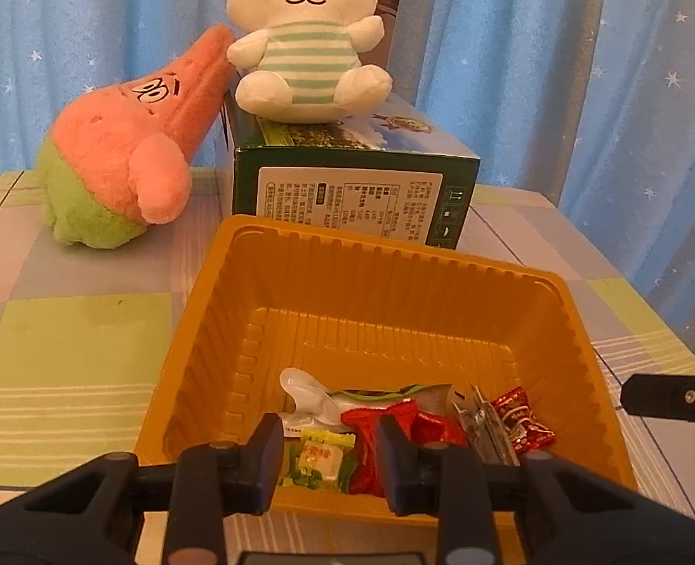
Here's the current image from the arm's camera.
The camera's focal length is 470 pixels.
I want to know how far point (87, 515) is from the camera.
0.062 metres.

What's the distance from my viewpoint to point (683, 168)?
0.660 metres.

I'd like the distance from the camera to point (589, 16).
0.514 metres.

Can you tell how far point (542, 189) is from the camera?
0.701 metres.

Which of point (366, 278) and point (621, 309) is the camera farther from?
Point (621, 309).

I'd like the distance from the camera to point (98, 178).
0.350 metres.

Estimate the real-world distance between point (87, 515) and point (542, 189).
0.753 metres.

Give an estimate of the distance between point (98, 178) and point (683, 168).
0.861 metres.

